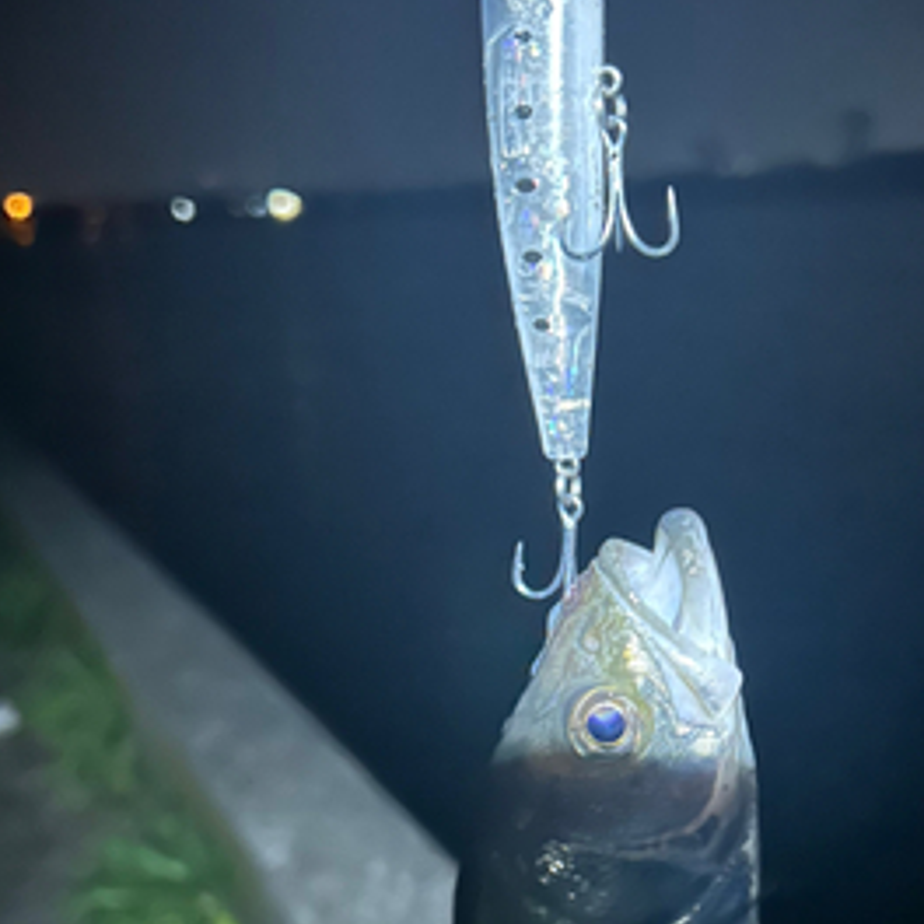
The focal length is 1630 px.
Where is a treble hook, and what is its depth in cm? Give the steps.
Pixel: (617, 183)
Endpoints: (607, 68), (638, 253)
Span in the image = √((638 - 607)² + (253 - 68)²) = 188 px
Actual span ≈ 3.4 cm
Distance from the camera = focal length · actual span / span in the image = 1630 · 3.4 / 188 = 29.5 cm
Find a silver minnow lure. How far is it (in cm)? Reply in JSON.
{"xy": [547, 127], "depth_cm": 27.2}
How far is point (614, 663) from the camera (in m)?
0.315
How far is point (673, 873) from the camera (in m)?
0.323
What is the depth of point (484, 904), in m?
0.335
